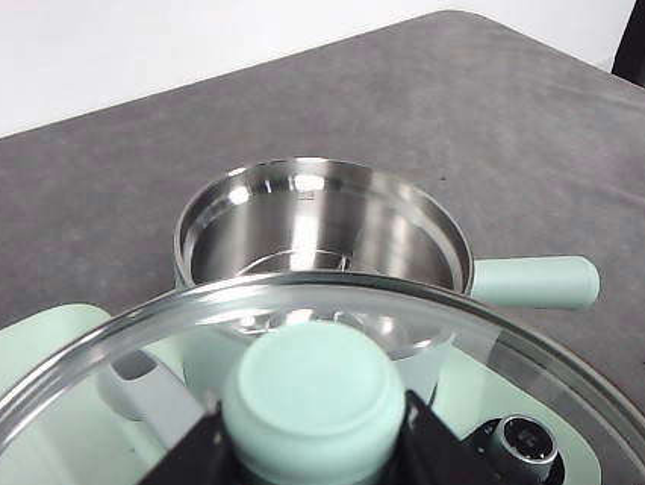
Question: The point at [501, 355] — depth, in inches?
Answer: approximately 6.7 inches

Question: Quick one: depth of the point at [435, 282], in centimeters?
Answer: approximately 37.8 centimeters

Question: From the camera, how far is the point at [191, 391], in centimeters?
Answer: approximately 17.3 centimeters

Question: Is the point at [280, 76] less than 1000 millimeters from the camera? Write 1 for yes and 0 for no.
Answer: 1

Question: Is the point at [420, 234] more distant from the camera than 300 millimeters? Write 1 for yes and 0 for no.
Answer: 1

